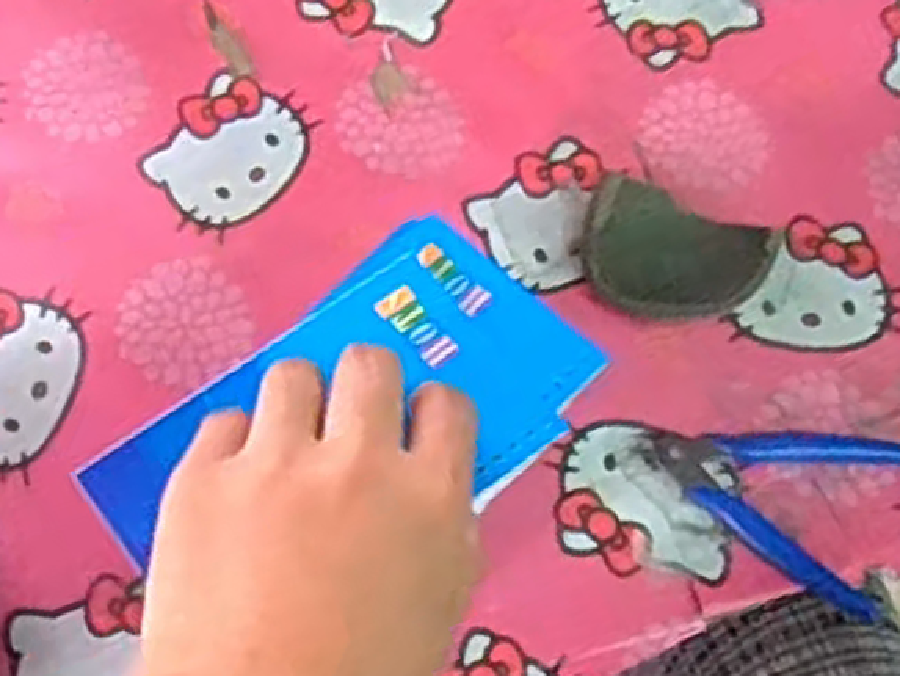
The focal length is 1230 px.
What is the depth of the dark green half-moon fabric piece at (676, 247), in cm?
59.2
